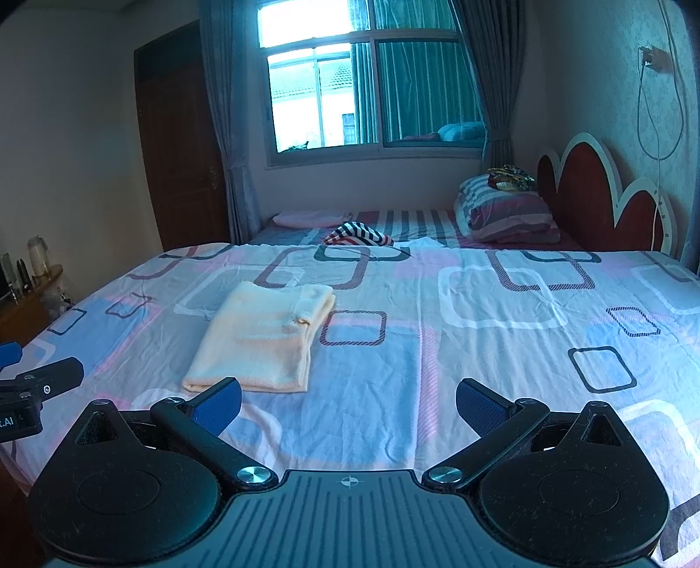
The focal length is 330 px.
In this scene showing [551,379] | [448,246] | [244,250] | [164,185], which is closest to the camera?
[551,379]

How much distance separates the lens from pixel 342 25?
1730 millimetres

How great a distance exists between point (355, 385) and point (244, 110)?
2.348 metres

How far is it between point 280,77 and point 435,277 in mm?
2260

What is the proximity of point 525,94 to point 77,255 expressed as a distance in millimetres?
3460

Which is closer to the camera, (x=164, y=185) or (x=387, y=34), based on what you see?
(x=387, y=34)

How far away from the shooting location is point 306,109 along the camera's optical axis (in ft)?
7.140

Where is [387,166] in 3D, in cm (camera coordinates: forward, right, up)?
(213.8, 26.5, 95.8)

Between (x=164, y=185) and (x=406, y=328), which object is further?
(x=164, y=185)

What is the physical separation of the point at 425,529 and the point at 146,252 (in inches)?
124.19

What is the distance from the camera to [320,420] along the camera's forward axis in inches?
14.90

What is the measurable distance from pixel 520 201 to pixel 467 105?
41.36 inches

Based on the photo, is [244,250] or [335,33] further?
[335,33]

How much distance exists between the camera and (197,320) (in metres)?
0.603

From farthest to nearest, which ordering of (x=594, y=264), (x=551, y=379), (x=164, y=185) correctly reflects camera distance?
(x=164, y=185), (x=594, y=264), (x=551, y=379)

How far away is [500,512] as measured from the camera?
4.4cm

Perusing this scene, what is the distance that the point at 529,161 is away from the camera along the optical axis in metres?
1.889

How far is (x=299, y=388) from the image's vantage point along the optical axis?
1.388 ft

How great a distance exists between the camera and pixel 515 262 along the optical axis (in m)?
0.738

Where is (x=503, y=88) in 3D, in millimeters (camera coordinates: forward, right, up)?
(1654, 1022, 1431)

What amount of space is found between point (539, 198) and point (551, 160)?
46.4 cm

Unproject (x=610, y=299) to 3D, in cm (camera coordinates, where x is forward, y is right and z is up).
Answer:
(54.5, 56.7, 0.8)

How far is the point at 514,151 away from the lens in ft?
6.211
